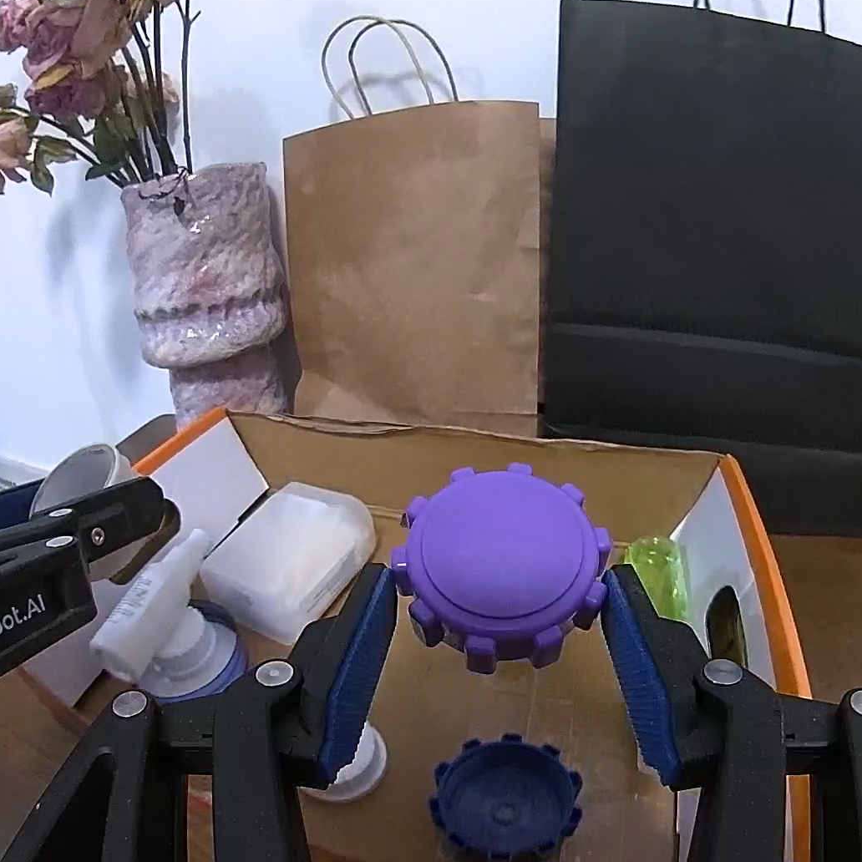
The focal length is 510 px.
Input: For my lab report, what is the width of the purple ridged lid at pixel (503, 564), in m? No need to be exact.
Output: Around 0.05 m across.
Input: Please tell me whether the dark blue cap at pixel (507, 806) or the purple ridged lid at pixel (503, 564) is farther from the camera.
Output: I think the dark blue cap.
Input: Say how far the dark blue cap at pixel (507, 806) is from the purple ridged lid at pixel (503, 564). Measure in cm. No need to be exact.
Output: It comes to 11 cm.
